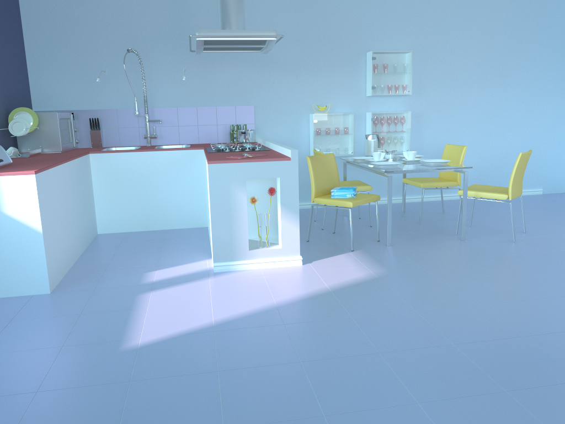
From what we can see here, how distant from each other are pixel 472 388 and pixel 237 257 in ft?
6.00

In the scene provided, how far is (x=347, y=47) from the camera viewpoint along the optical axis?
16.9 feet

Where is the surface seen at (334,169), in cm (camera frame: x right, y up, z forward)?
(43, 36, 409)

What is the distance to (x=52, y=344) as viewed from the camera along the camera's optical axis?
2.32 m

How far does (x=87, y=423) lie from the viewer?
1.71 metres

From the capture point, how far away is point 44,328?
2.50m

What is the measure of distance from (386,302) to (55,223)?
2.15 m

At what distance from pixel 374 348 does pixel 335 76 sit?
3.62m

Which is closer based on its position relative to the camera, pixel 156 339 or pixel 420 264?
pixel 156 339

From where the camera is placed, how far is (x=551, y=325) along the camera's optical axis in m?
2.38

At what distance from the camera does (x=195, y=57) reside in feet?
16.1

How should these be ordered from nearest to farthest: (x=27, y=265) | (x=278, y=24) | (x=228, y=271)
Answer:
1. (x=27, y=265)
2. (x=228, y=271)
3. (x=278, y=24)

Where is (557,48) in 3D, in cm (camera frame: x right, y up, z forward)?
(313, 185, 557)

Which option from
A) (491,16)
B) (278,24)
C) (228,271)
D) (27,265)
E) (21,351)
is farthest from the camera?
(491,16)

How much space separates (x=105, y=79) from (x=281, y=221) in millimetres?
2641

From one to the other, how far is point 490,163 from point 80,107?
4.51 m

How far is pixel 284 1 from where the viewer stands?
4.94 metres

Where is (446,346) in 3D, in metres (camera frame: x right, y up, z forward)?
(0.74, -0.60, 2.20)

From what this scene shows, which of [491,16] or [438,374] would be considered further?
[491,16]

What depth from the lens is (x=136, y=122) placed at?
4911 mm

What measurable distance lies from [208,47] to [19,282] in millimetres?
2167

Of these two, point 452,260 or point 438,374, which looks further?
point 452,260

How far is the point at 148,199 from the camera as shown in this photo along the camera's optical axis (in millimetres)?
4500
